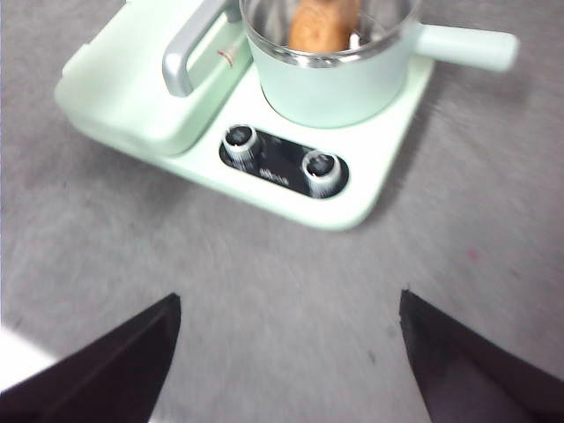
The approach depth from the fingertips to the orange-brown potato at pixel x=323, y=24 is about 28.2 cm.
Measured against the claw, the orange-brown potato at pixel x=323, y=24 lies right.
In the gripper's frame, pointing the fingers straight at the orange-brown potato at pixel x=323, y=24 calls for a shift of 3.0 cm right and 9.8 cm up.
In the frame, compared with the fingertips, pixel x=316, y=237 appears higher.
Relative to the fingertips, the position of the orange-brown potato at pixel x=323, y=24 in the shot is higher.
